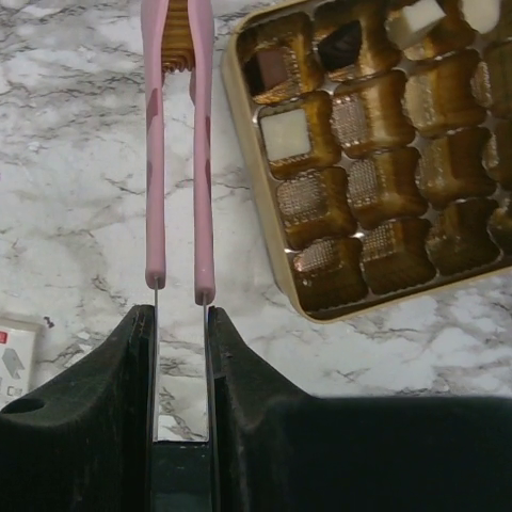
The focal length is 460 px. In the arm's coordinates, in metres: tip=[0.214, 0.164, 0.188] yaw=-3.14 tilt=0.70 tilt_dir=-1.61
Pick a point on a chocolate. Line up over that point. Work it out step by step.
Chocolate: at (341, 43)
Spot straight below the gripper: (184, 242)
Error right in the image ≈ 0.094 m
Error up in the image ≈ 0.122 m
Image right, in the arm's axes = (cos(yaw), sin(yaw)) = (cos(-3.14), sin(-3.14)) = (-1.000, -0.002)
Image up, in the arm's axes = (-sin(yaw), cos(yaw)) = (0.002, -1.000)
Move = error right · image right + error up · image up = 0.094 · (-1.000, -0.002) + 0.122 · (0.002, -1.000) = (-0.094, -0.122) m
Goal = tip + move = (0.214, 0.164) + (-0.094, -0.122) = (0.120, 0.042) m
Length of the move = √((-0.094)² + (-0.122)²) = 0.154 m
Already lined up (within 0.02 m)? 0.154 ≥ 0.02, so no
